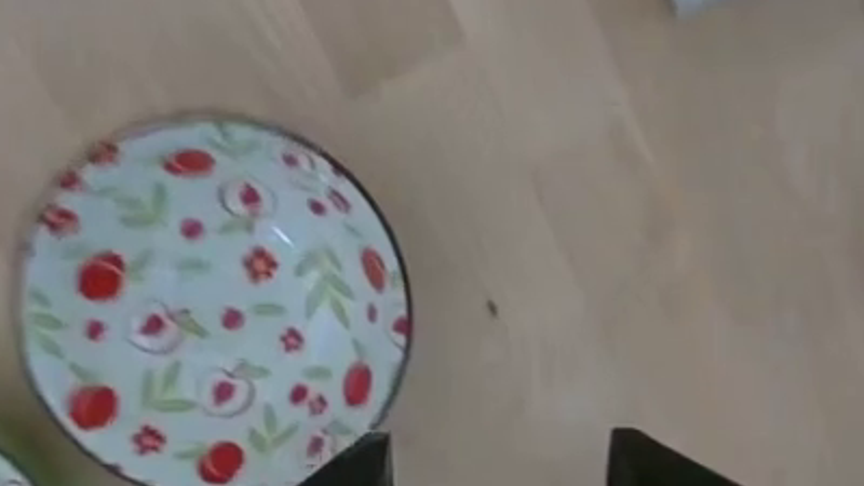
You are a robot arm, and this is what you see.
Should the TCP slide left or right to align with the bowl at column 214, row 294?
Left.

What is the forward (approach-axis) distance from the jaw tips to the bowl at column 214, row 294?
Around 14.9 centimeters.

